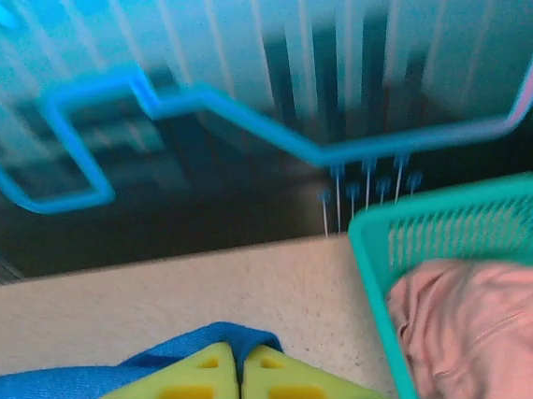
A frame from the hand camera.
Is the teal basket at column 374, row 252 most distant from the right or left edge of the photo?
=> Left
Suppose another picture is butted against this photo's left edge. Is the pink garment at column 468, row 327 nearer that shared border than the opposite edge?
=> No
